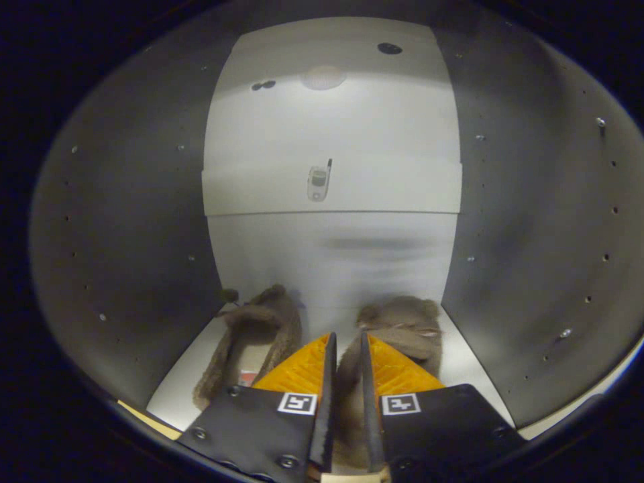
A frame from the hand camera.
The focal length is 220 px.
Which object, the spot at (290, 127) or the spot at (448, 365), has more distance to the camera? Answer: spot at (290, 127)
Depth to the spot at (349, 239), please. (in inches) Answer: 10.3
I want to know how far the spot at (338, 278) is from the camera. (in inches) Answer: 11.1
Find the distance between the spot at (290, 127) and the spot at (338, 278). (in inches) Answer: 9.0
How much distance separates the camera from the spot at (298, 102)? (in inches) Answer: 8.7
